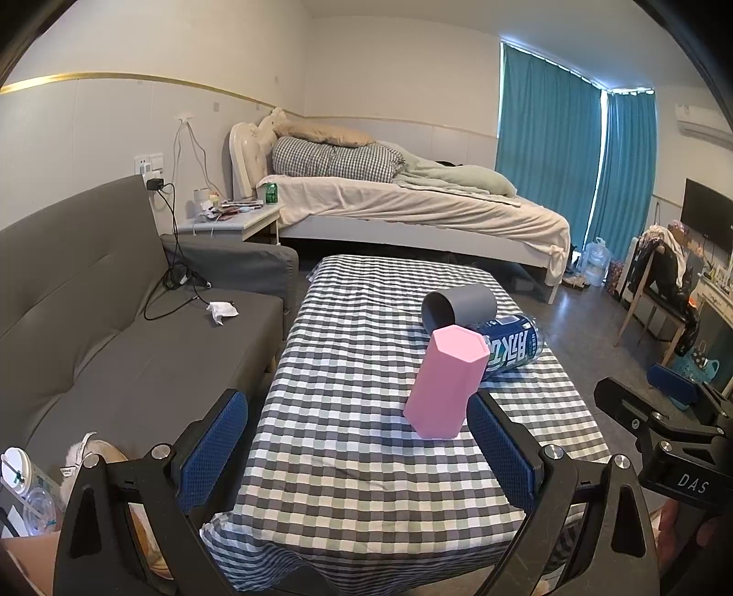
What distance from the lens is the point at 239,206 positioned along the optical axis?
1230 millimetres

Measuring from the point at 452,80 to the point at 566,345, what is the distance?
272.3 cm

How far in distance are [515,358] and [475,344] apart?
0.113 m

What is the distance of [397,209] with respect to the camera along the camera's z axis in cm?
145.8

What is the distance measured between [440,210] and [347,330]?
4.198 ft

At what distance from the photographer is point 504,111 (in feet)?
6.961

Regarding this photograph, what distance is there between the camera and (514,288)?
1737 mm

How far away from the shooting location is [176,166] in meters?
0.950

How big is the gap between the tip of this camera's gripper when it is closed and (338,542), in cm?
13.5

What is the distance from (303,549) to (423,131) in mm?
3098

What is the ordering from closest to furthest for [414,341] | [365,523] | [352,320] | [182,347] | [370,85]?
[365,523]
[414,341]
[352,320]
[182,347]
[370,85]

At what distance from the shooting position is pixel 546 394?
0.946ft

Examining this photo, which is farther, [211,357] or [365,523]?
[211,357]

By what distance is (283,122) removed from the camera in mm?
1751

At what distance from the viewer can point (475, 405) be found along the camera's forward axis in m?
0.100

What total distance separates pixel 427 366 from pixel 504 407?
132mm

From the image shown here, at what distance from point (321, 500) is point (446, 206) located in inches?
59.77

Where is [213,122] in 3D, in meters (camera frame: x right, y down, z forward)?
(-0.764, -1.028, 1.109)

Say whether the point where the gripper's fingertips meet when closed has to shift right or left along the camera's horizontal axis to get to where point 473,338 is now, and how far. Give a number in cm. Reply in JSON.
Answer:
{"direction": "right", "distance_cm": 10.2}

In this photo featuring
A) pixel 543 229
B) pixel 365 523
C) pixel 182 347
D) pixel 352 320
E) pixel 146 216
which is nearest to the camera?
pixel 365 523

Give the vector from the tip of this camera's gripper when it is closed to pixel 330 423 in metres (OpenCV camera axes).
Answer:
(-0.024, 0.070, 0.125)

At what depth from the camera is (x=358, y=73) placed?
210.5 cm

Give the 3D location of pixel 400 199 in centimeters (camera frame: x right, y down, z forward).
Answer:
(24.0, -62.3, 143.1)

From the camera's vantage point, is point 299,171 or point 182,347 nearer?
point 182,347

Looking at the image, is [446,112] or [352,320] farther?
[446,112]

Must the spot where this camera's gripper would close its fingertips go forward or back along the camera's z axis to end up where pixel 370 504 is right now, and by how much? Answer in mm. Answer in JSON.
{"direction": "forward", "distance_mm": 55}

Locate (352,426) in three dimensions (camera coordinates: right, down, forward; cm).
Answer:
(-0.3, 10.7, 25.5)
